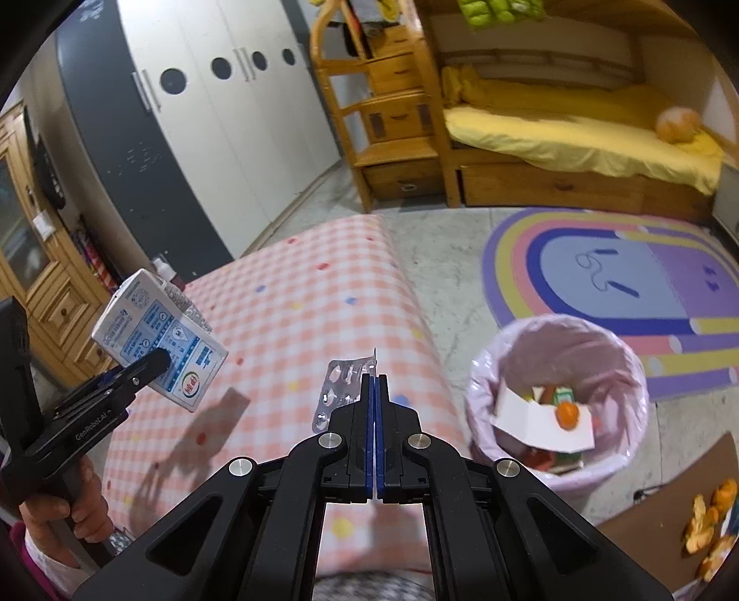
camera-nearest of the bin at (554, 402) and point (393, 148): The bin at (554, 402)
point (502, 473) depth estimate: 6cm
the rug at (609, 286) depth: 69cm
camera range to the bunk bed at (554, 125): 88cm
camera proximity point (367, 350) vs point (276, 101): Point (367, 350)
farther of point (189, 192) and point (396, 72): Point (396, 72)
